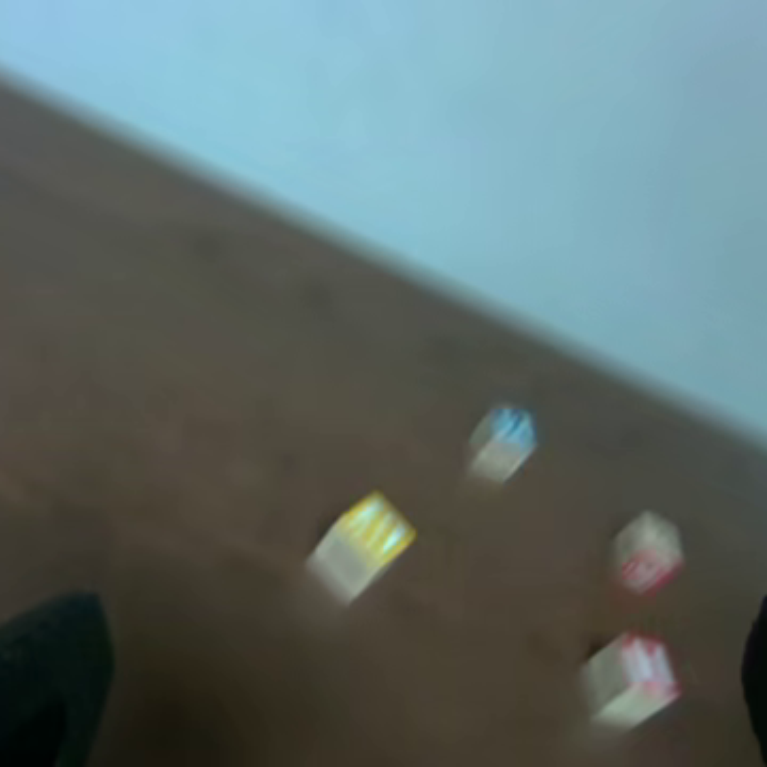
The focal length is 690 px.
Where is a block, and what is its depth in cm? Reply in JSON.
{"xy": [371, 533], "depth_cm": 32.8}
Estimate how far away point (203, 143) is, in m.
0.566
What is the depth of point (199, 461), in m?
0.344
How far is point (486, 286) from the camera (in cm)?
66.6
